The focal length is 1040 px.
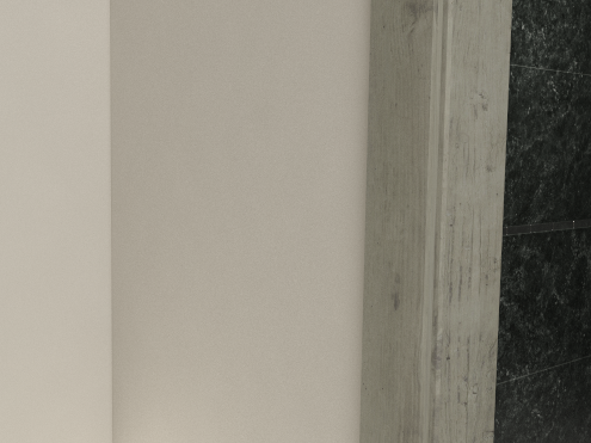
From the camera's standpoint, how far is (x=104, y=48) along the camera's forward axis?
239 centimetres

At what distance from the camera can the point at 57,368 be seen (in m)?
2.37

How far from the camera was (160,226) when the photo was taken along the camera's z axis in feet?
7.38

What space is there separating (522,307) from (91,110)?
1.82 m

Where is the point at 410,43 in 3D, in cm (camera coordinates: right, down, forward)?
(17, -26, 156)

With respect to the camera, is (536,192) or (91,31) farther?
(536,192)

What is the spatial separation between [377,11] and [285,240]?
1.51 feet

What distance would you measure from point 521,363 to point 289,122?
2.08m

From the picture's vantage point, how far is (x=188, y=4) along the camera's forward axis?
2.12 metres

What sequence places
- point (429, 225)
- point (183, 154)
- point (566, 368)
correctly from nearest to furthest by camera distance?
point (429, 225) < point (183, 154) < point (566, 368)

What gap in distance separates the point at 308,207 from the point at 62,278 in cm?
76

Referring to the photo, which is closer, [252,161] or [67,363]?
[252,161]

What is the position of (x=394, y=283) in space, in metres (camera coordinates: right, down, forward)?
(0.15, 0.10, 1.61)

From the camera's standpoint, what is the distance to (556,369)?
3.83m

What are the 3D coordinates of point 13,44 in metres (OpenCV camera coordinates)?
(-0.54, -0.35, 2.25)

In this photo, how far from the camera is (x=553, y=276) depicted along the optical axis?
3752mm

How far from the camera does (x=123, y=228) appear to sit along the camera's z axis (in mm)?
2387

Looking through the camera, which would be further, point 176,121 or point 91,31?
point 91,31

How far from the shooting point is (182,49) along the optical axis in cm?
214

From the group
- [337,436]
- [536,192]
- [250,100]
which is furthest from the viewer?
[536,192]

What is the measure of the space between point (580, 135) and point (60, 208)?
2138 mm

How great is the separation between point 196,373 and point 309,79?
2.25 ft

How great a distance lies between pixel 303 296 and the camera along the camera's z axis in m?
1.84
